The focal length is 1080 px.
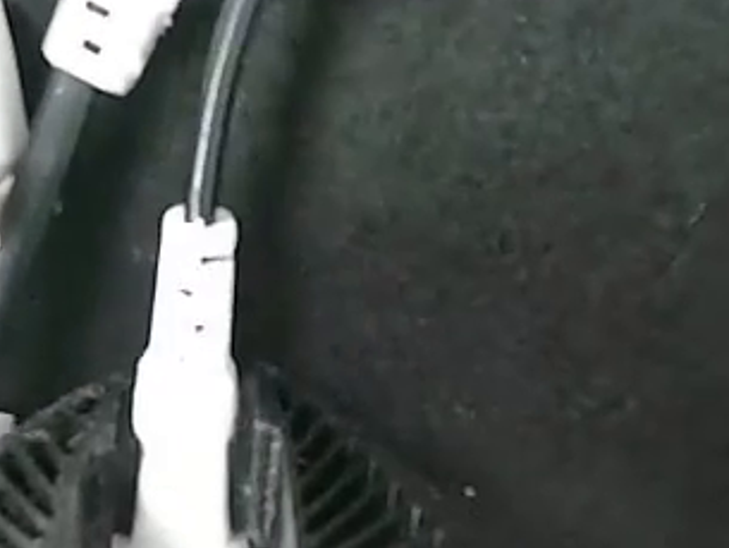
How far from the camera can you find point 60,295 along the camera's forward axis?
0.128 meters

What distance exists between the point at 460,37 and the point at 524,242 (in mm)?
24

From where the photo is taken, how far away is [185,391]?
11.3 centimetres

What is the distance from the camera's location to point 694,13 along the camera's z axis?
115mm

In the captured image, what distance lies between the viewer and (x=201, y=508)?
0.381 ft

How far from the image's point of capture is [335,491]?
109 mm

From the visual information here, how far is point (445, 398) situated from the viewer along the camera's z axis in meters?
0.130

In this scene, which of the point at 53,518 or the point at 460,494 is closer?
the point at 53,518

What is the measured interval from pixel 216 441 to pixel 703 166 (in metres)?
0.059

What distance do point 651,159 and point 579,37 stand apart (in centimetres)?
1.5

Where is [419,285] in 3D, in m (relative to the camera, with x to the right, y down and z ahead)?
(0.006, 0.001, 0.126)

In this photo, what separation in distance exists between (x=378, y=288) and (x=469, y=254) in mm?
11

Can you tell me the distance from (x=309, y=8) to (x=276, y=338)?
3.9 centimetres

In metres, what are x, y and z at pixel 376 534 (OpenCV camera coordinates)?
(0.001, 0.024, 0.103)

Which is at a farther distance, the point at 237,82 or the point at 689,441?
the point at 689,441

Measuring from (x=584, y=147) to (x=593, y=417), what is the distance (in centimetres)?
3.2

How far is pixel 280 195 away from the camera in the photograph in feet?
0.403

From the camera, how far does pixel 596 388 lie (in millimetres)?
128

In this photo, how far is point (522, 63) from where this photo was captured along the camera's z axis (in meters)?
0.117

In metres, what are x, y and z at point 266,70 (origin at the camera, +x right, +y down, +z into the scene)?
(-0.011, -0.022, 0.118)
